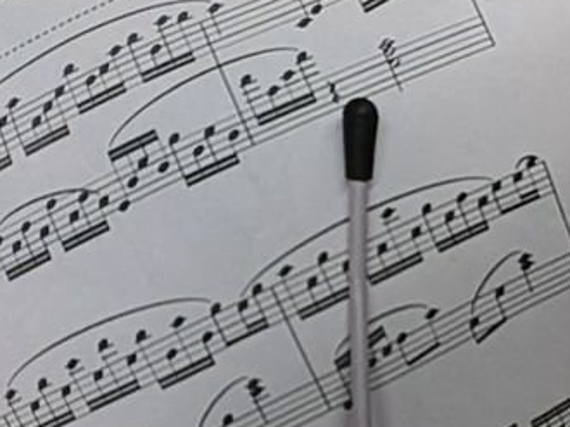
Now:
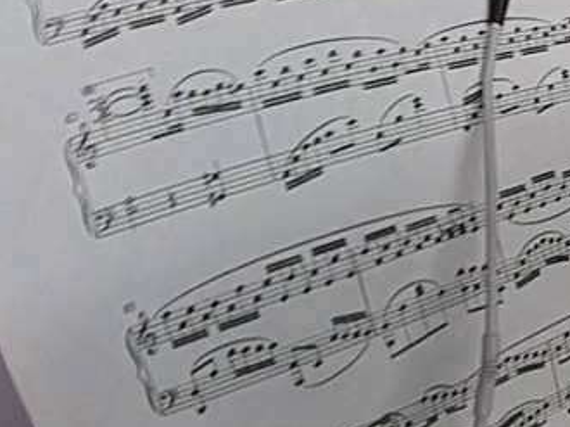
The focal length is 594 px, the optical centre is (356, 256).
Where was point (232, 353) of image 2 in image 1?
out of view
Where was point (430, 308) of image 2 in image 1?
out of view
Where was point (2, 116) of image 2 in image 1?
out of view
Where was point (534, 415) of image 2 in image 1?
out of view
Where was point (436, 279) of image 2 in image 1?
out of view
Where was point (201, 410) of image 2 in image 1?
out of view
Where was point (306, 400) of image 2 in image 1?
out of view
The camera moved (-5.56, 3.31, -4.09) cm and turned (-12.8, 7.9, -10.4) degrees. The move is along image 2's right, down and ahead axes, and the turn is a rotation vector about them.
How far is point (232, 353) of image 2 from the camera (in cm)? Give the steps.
Same point in image 1: out of view, so can't triangulate
Depth: about 14.2 cm
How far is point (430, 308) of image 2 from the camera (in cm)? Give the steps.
Same point in image 1: out of view, so can't triangulate
Depth: about 16.0 cm
